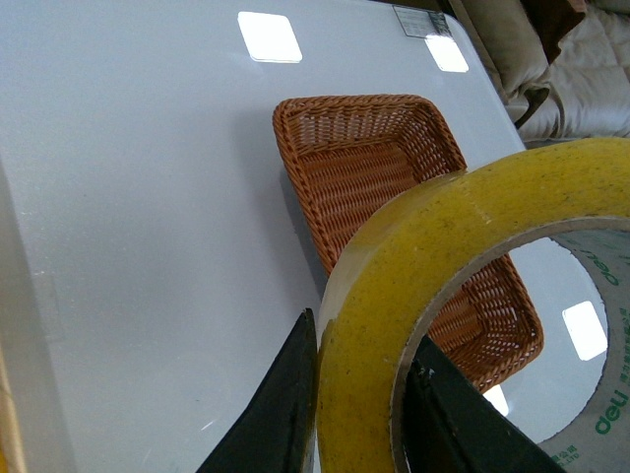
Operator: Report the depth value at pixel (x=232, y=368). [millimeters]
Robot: 353 mm.
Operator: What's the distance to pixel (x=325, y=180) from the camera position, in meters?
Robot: 0.466 m.
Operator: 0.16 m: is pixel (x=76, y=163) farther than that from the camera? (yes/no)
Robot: Yes.
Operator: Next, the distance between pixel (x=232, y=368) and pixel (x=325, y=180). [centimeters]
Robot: 23.4 cm.
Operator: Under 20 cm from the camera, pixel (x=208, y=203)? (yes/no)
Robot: No.
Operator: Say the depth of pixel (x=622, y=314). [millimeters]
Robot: 118 mm.
